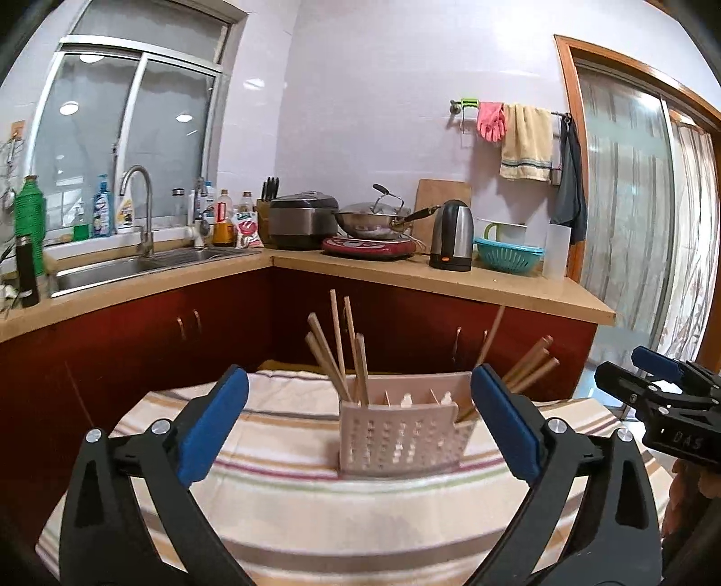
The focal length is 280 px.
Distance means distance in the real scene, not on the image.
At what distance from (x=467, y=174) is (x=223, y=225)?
114.5cm

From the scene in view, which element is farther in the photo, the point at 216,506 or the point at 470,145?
the point at 470,145

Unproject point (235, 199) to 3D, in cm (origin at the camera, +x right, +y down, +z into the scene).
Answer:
(-61.1, -44.5, 120.4)

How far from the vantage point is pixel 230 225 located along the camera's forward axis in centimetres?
115.2

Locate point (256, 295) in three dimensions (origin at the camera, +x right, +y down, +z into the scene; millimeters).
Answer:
(-372, 13, 943)

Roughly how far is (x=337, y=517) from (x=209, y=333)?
0.689 m

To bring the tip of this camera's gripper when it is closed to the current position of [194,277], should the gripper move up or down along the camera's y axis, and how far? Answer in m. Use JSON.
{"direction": "up", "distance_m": 0.073}

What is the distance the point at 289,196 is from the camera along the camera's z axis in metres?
1.111

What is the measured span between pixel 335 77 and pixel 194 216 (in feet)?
3.686

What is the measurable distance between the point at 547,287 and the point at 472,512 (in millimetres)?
710

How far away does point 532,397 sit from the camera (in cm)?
66.3

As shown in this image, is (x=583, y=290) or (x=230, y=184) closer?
(x=583, y=290)

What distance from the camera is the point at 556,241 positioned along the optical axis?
83.9 cm

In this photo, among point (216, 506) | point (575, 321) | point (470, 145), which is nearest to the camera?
point (216, 506)

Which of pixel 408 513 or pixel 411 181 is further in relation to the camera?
pixel 411 181

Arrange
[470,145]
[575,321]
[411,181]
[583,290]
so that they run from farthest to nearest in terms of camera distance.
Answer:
[411,181]
[470,145]
[583,290]
[575,321]

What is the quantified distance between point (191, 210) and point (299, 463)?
124.2cm

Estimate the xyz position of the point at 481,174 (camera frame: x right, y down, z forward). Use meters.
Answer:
(0.548, -0.529, 1.097)

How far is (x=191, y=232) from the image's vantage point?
1.095 metres

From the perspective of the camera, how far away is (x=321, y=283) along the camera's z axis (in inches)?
35.79

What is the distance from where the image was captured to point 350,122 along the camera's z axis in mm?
1320

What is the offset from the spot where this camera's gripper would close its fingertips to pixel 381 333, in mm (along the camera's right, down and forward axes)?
(63, 95, 714)

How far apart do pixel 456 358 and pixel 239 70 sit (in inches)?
71.36

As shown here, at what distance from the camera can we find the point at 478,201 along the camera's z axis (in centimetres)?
113.2

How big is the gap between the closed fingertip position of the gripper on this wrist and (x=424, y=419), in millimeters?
209

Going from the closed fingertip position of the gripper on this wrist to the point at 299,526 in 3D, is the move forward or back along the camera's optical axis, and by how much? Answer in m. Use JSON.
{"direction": "forward", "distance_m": 0.106}

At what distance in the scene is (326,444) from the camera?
0.387m
